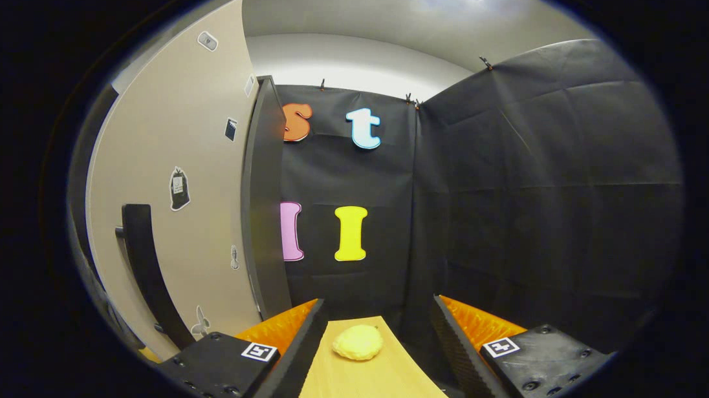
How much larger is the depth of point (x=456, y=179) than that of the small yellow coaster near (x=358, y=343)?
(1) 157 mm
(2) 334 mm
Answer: 2
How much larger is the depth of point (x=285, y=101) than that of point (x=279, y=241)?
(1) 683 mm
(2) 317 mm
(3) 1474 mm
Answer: 2
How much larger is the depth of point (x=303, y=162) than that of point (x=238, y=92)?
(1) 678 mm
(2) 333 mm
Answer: 1
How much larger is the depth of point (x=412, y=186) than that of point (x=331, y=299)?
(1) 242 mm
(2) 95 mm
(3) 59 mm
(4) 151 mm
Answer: 4
